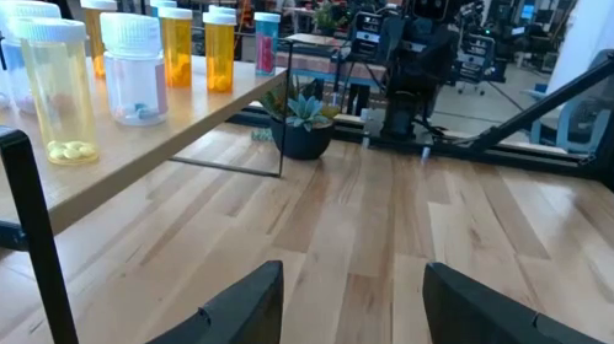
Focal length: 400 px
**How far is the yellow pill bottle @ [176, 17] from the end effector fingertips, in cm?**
roughly 30.5 cm

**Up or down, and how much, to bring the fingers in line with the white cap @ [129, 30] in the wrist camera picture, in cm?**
up: 7.6 cm

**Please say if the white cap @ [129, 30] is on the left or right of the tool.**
left

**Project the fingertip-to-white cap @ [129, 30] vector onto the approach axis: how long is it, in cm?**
roughly 14.5 cm

